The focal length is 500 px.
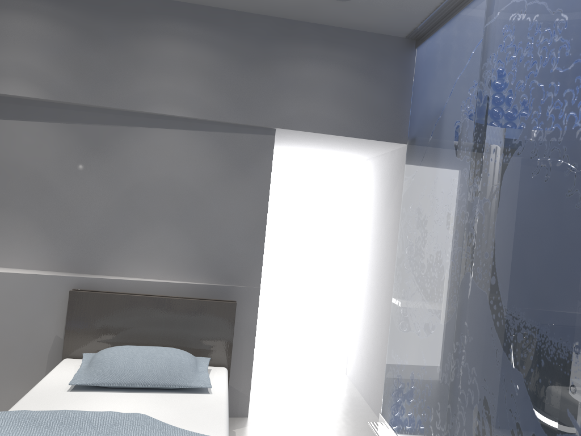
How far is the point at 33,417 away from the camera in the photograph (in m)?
2.03

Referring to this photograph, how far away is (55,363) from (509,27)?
125 inches

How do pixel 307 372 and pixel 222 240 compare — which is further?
pixel 307 372

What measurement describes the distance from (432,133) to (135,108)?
1912mm

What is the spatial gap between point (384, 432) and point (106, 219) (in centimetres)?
236

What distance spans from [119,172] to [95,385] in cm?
140

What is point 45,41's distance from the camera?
3.19 m

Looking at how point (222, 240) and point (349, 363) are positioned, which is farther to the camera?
point (349, 363)

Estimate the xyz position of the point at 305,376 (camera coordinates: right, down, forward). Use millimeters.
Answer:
(134, 1416, 4491)

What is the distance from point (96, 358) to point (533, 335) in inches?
84.8

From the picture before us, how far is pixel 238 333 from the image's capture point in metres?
3.44

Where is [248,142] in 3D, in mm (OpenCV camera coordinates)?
(-286, -519, 3445)

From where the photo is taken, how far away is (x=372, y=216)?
4.31 m

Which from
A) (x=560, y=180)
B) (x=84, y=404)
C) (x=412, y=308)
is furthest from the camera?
(x=412, y=308)

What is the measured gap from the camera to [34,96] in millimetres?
3186

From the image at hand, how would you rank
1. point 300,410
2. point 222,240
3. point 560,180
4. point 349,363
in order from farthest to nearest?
point 349,363 → point 300,410 → point 222,240 → point 560,180

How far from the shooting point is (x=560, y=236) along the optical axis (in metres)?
1.82

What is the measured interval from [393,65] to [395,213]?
106cm

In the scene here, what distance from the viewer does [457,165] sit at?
2.75m

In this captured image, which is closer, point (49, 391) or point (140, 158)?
point (49, 391)

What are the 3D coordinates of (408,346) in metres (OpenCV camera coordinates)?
(0.75, 0.81, 3.18)

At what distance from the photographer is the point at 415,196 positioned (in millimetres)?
3325

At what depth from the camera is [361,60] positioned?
352cm
